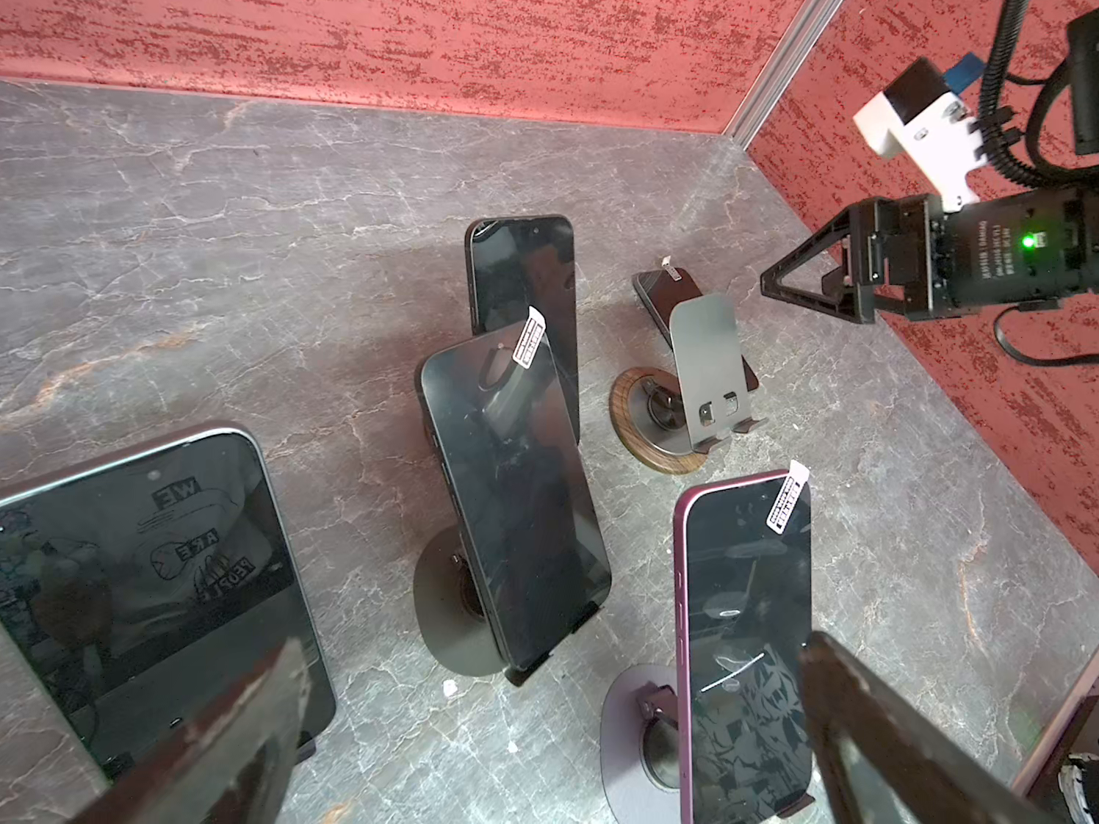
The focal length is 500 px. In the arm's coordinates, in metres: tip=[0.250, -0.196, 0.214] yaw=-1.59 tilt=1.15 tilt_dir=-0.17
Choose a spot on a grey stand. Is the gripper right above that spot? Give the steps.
Grey stand: at (458, 635)
Where the gripper would land: (413, 744)
Gap right in the picture ≈ 0.017 m
Gap up in the picture ≈ 0.047 m
Picture right, in the arm's axes = (cos(yaw), sin(yaw)) = (cos(-1.59), sin(-1.59)) = (-0.019, -1.000)
Picture up, in the arm's axes = (-sin(yaw), cos(yaw)) = (1.000, -0.019)
Move = gap right × picture right + gap up × picture up = 0.017 × (-0.019, -1.000) + 0.047 × (1.000, -0.019) = (0.047, -0.018) m
Target = tip + move = (0.250, -0.196) + (0.047, -0.018) = (0.297, -0.214) m
Distance to move = √(0.047² + (-0.018)²) = 0.050 m
Lined up (within 0.02 m)? 0.050 ≥ 0.02, so no
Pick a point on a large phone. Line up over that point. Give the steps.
Large phone: at (129, 565)
Where the gripper would land: (413, 744)
Gap right in the picture ≈ -0.105 m
Gap up in the picture ≈ 0.034 m
Picture right, in the arm's axes = (cos(yaw), sin(yaw)) = (cos(-1.59), sin(-1.59)) = (-0.019, -1.000)
Picture up, in the arm's axes = (-sin(yaw), cos(yaw)) = (1.000, -0.019)
Move = gap right × picture right + gap up × picture up = -0.105 × (-0.019, -1.000) + 0.034 × (1.000, -0.019) = (0.036, 0.104) m
Target = tip + move = (0.250, -0.196) + (0.036, 0.104) = (0.286, -0.092) m
Distance to move = √(0.036² + 0.104²) = 0.110 m
Lined up already (within 0.02 m)? 0.110 ≥ 0.02, so no
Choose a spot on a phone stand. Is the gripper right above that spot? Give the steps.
Phone stand: at (687, 396)
Where the gripper would land: (413, 744)
Gap right in the picture ≈ 0.152 m
Gap up in the picture ≈ 0.189 m
Picture right, in the arm's axes = (cos(yaw), sin(yaw)) = (cos(-1.59), sin(-1.59)) = (-0.019, -1.000)
Picture up, in the arm's axes = (-sin(yaw), cos(yaw)) = (1.000, -0.019)
Move = gap right × picture right + gap up × picture up = 0.152 × (-0.019, -1.000) + 0.189 × (1.000, -0.019) = (0.186, -0.156) m
Target = tip + move = (0.250, -0.196) + (0.186, -0.156) = (0.436, -0.352) m
Distance to move = √(0.186² + (-0.156)²) = 0.243 m
Lined up (within 0.02 m)? 0.243 ≥ 0.02, so no
